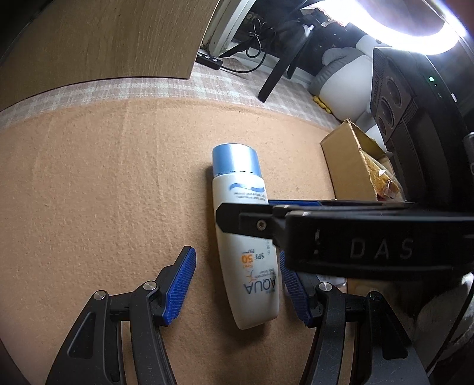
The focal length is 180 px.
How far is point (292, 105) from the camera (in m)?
0.29
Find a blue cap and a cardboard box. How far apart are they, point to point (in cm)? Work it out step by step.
Blue cap: at (229, 157), depth ≈ 13.2 cm
Cardboard box: at (343, 146), depth ≈ 22.3 cm
Offset in the image plane ≈ 16.3 cm
Depth offset = 22.3 − 13.2 = 9.1 cm
Distance = √(offset in the image plane² + depth offset²) = √(16.3² + 9.1²) = 18.7 cm
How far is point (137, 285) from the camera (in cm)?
10.5
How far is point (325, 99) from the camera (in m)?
0.35
